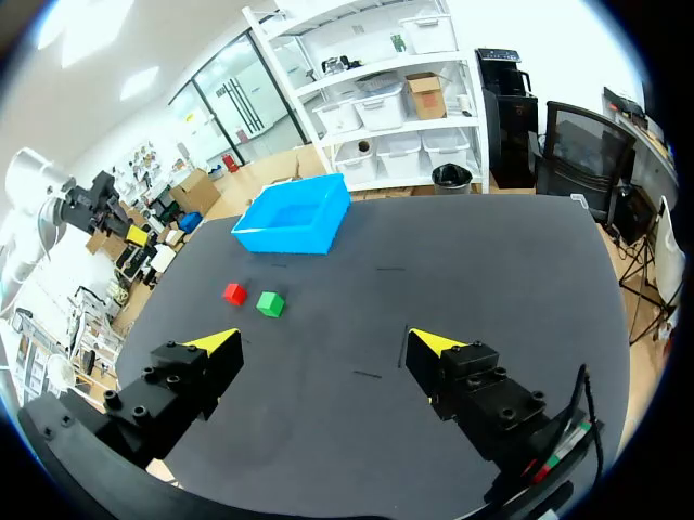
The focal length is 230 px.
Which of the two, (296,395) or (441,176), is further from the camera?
(441,176)

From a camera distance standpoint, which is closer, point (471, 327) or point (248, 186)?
point (471, 327)

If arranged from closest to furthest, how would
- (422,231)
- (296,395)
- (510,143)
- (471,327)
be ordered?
1. (471,327)
2. (296,395)
3. (422,231)
4. (510,143)

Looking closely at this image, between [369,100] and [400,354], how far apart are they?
1298 millimetres

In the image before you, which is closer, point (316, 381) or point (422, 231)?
point (316, 381)

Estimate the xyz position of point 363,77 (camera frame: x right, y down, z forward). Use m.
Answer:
(0.204, -1.223, 1.239)

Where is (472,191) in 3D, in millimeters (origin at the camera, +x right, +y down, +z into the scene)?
(965, -436, 1358)

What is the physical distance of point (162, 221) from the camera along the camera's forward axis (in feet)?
9.730

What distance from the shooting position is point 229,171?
379.2 cm

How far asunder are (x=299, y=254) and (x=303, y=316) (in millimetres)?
144

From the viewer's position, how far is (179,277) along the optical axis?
590 millimetres

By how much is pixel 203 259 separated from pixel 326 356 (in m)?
0.501

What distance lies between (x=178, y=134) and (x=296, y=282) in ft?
16.639

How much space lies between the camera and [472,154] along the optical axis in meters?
1.309

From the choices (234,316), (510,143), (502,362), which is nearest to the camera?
(502,362)

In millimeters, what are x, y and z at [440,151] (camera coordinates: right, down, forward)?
(665, -641, 1225)

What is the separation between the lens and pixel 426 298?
28.4 centimetres

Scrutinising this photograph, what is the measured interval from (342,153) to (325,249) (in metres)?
1.427

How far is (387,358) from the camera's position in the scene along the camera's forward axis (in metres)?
0.251

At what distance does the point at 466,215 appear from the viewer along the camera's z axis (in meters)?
0.348

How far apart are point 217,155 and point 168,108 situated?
1.750m

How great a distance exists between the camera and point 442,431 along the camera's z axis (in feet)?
0.539

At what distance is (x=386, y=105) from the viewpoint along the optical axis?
1072mm
